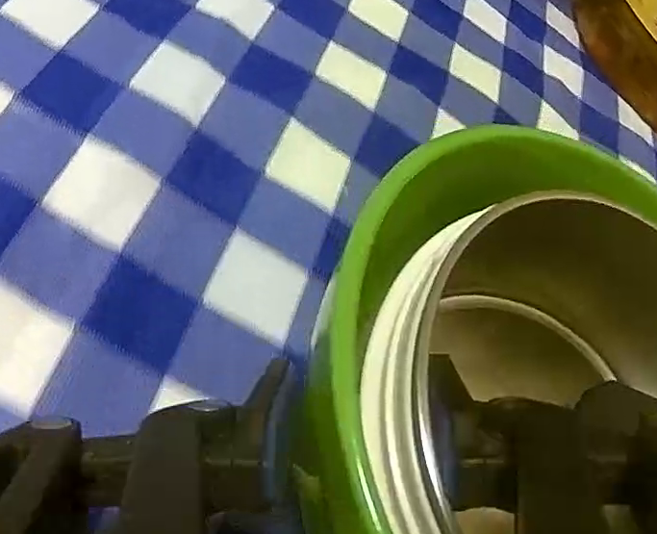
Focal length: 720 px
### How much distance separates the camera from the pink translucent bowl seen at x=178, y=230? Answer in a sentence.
The camera can't see the pink translucent bowl from here.

